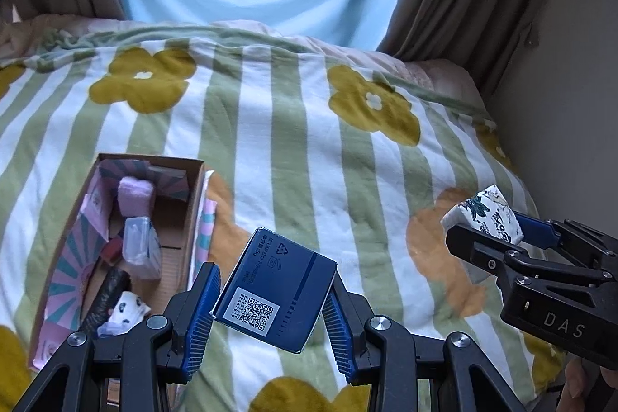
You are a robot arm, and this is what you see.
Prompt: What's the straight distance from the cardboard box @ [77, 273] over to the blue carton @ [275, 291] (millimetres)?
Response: 326 mm.

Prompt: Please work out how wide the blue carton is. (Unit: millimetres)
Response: 36 mm.

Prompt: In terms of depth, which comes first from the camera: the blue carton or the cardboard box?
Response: The blue carton.

